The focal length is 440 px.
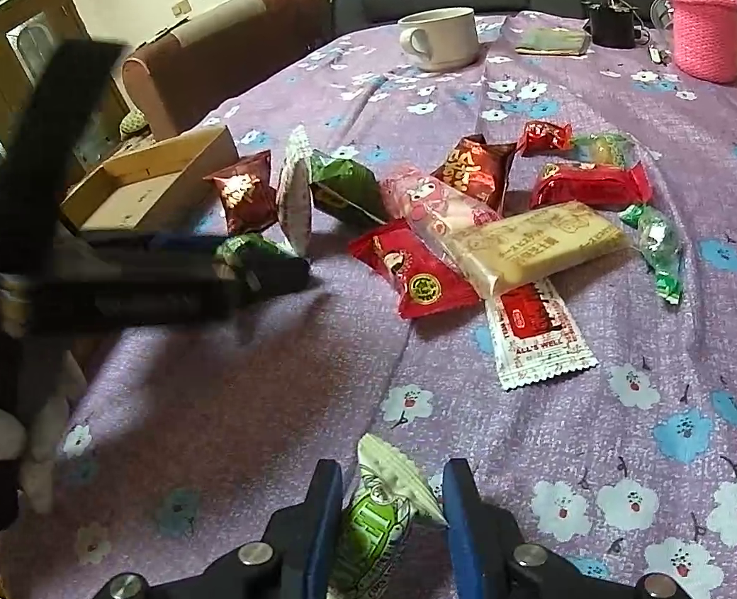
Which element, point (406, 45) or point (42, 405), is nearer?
point (42, 405)

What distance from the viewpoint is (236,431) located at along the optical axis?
6.76 inches

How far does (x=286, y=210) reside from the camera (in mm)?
216

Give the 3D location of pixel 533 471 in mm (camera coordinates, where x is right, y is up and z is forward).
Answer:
(53, -54, 126)

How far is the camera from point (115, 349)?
241mm

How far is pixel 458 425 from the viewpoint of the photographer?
0.478ft

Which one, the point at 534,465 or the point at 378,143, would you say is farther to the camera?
the point at 378,143

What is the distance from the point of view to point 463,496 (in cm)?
9.2

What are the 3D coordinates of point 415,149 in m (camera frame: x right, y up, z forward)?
(0.032, 0.108, 0.300)

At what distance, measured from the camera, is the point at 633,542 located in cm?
9.8

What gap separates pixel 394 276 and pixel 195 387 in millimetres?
108

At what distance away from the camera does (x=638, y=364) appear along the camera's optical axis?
0.141 m

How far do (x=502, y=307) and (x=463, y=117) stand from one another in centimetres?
20.8

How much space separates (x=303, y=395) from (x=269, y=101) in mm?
452

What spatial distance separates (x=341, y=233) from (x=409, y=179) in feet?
0.164

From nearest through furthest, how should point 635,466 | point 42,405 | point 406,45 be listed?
point 635,466, point 42,405, point 406,45

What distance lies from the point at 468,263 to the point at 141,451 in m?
0.170

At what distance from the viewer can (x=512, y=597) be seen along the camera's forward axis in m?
0.060

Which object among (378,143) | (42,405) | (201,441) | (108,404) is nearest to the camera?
(42,405)

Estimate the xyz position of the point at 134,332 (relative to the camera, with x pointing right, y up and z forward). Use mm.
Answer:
(-146, -16, 246)

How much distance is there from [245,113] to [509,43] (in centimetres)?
33.2

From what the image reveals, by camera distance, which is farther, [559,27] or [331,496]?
[559,27]

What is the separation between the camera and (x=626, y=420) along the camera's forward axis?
127 mm
